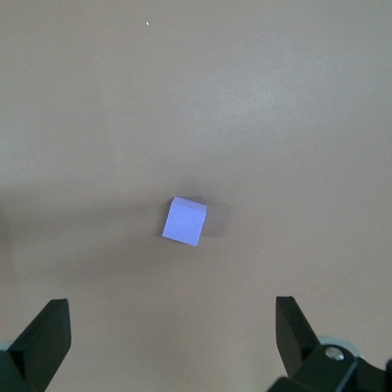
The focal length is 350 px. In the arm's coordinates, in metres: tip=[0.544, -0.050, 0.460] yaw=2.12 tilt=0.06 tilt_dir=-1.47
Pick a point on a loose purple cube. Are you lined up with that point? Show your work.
Loose purple cube: at (183, 220)
Spot straight below the gripper: (201, 186)
Gap right in the image ≈ -0.030 m
Gap up in the image ≈ -0.049 m
Image right, in the arm's axes = (cos(yaw), sin(yaw)) = (cos(2.12), sin(2.12)) = (-0.522, 0.853)
Image up, in the arm's axes = (-sin(yaw), cos(yaw)) = (-0.853, -0.522)
Move = gap right * image right + gap up * image up = -0.030 * (-0.522, 0.853) + (-0.049) * (-0.853, -0.522) = (0.057, 0.000) m
Goal = tip + move = (0.544, -0.050) + (0.057, 0.000) = (0.601, -0.050) m
Distance to move = sqrt(0.057^2 + 0.000^2) = 0.057 m
Lined up (within 0.02 m)? 0.057 >= 0.02, so no
